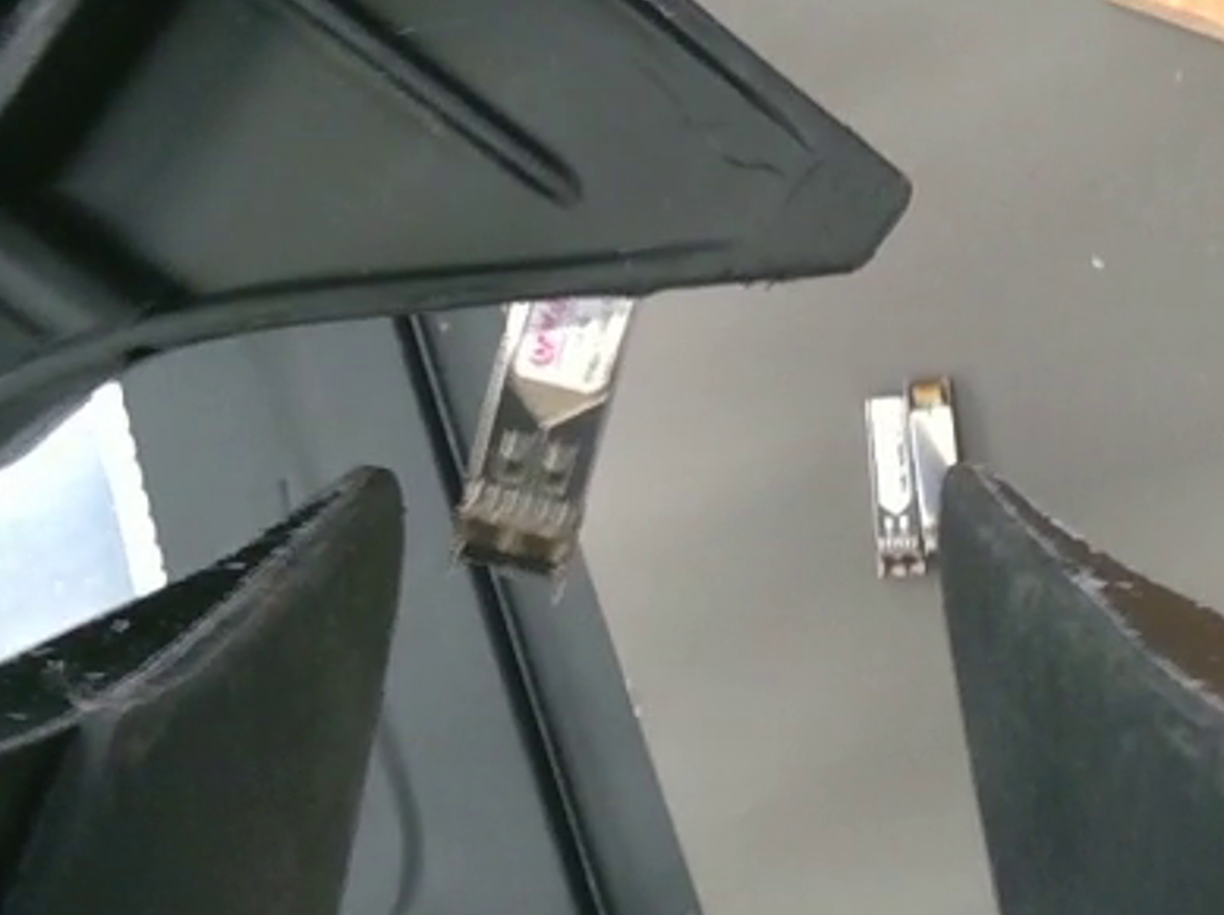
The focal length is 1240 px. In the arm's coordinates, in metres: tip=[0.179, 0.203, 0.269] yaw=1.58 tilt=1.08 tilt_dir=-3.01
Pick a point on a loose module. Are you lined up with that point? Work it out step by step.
Loose module: pixel (901, 479)
Spot straight below the gripper: (862, 535)
Gap right in the image ≈ 0.013 m
Gap up in the image ≈ 0.017 m
Image right, in the arm's axes = (cos(yaw), sin(yaw)) = (cos(1.58), sin(1.58)) = (-0.009, 1.000)
Image up, in the arm's axes = (-sin(yaw), cos(yaw)) = (-1.000, -0.009)
Move = gap right × image right + gap up × image up = 0.013 × (-0.009, 1.000) + 0.017 × (-1.000, -0.009) = (-0.017, 0.013) m
New position = tip + move = (0.179, 0.203) + (-0.017, 0.013) = (0.162, 0.216) m
Length of the move = √((-0.017)² + 0.013²) = 0.021 m
Lined up (within 0.02 m)? 0.021 ≥ 0.02, so no
